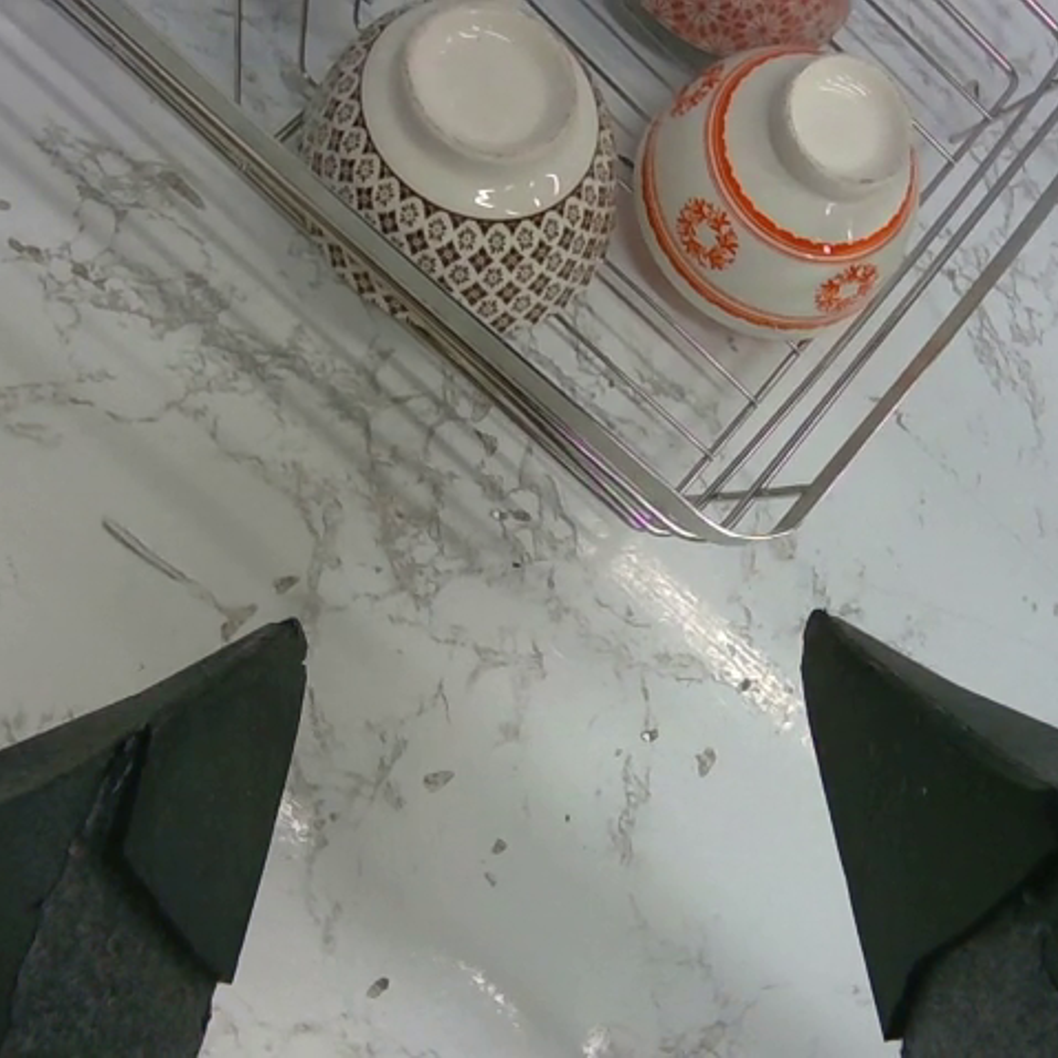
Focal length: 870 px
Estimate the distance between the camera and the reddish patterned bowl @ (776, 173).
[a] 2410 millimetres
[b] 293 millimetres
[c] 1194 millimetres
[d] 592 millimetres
b
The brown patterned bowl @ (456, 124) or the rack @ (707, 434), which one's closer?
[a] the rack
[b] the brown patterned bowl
b
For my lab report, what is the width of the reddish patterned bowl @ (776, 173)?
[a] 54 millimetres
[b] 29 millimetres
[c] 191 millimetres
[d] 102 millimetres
d
